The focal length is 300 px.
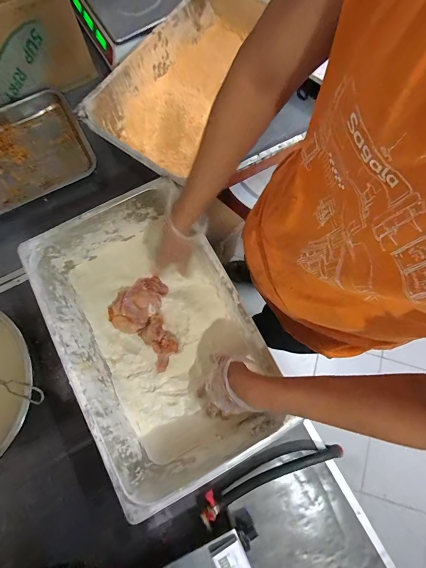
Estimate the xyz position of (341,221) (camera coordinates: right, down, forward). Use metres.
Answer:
(0.146, -0.071, 0.336)

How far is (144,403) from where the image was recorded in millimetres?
618

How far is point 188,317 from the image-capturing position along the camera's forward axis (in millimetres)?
648

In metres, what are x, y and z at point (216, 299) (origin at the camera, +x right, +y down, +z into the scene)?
(0.009, 0.033, 0.653)

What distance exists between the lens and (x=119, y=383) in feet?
2.080

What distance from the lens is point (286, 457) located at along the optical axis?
61.1 cm

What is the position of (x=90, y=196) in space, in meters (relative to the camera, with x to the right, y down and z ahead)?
(-0.316, -0.224, 0.763)

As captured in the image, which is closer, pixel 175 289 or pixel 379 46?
pixel 379 46

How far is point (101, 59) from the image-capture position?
84.4cm

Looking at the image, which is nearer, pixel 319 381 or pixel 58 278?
pixel 319 381

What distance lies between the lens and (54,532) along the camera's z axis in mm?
563

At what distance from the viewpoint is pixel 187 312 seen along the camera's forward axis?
65.0 cm

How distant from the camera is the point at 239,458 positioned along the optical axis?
1.608 feet

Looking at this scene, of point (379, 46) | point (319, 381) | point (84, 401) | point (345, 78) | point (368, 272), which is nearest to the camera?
point (379, 46)

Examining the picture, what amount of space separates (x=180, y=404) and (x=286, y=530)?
32.0 centimetres

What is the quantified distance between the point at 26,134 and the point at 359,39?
0.856m

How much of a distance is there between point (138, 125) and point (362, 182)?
2.212ft

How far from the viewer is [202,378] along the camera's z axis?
0.626 m

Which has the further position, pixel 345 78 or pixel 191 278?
pixel 191 278

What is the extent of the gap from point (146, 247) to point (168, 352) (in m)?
0.248

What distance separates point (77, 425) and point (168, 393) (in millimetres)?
235

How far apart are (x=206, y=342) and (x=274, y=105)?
1.476ft

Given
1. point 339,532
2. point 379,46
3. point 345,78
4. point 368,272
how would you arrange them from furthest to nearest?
point 339,532 → point 368,272 → point 345,78 → point 379,46
